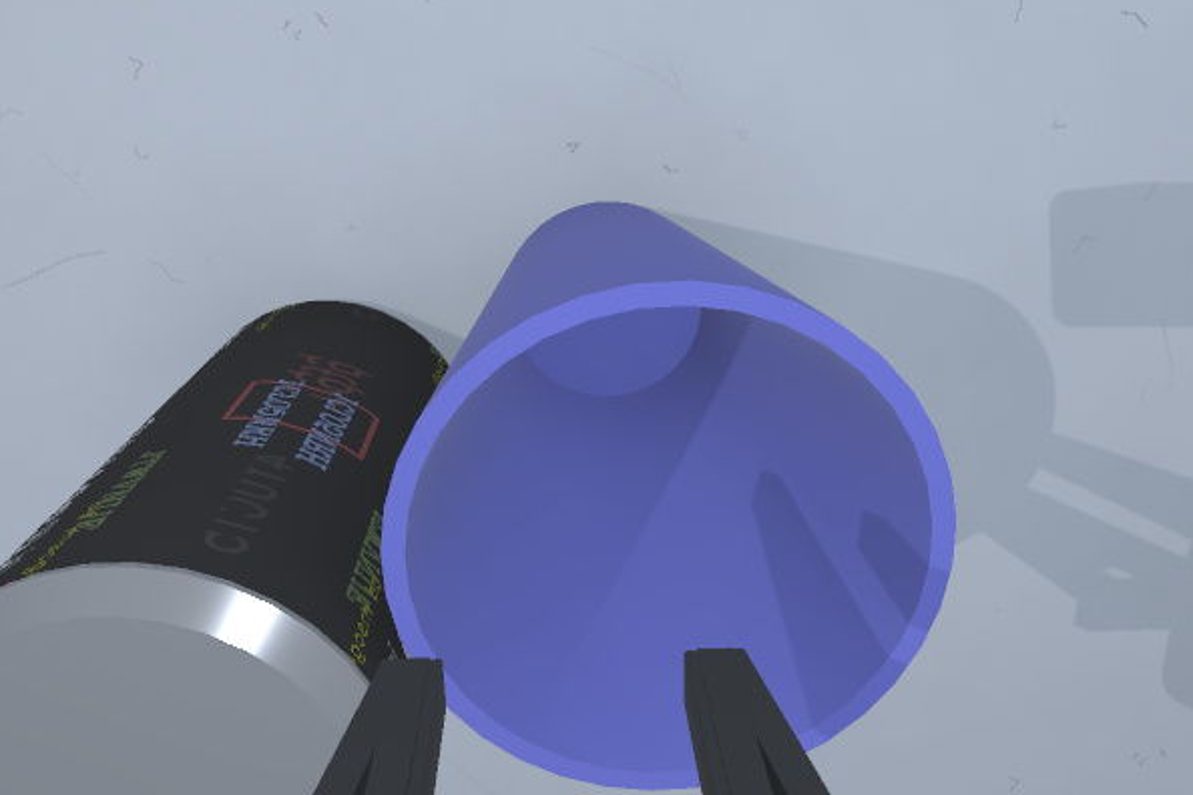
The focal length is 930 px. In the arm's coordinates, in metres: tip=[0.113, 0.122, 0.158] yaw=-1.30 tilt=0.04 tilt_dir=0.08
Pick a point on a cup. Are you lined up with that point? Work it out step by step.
Cup: at (659, 504)
Where the gripper would land: (548, 278)
Error right in the image ≈ 0.020 m
Error up in the image ≈ -0.035 m
Image right, in the arm's axes = (cos(yaw), sin(yaw)) = (cos(-1.30), sin(-1.30)) = (0.267, -0.964)
Image up, in the arm's axes = (-sin(yaw), cos(yaw)) = (0.964, 0.267)
Move = error right × image right + error up × image up = 0.020 × (0.267, -0.964) + (-0.035) × (0.964, 0.267) = (-0.028, -0.029) m
Target = tip + move = (0.113, 0.122) + (-0.028, -0.029) = (0.085, 0.093) m
Length of the move = √((-0.028)² + (-0.029)²) = 0.040 m
Lined up (within 0.02 m)? 0.040 ≥ 0.02, so no
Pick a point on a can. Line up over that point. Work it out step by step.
Can: at (195, 585)
Where the gripper would land: (548, 278)
Error right in the image ≈ -0.043 m
Error up in the image ≈ -0.007 m
Image right, in the arm's axes = (cos(yaw), sin(yaw)) = (cos(-1.30), sin(-1.30)) = (0.267, -0.964)
Image up, in the arm's axes = (-sin(yaw), cos(yaw)) = (0.964, 0.267)
Move = error right × image right + error up × image up = -0.043 × (0.267, -0.964) + (-0.007) × (0.964, 0.267) = (-0.018, 0.040) m
Target = tip + move = (0.113, 0.122) + (-0.018, 0.040) = (0.095, 0.162) m
Length of the move = √((-0.018)² + 0.040²) = 0.044 m
Already lined up (within 0.02 m)? 0.044 ≥ 0.02, so no
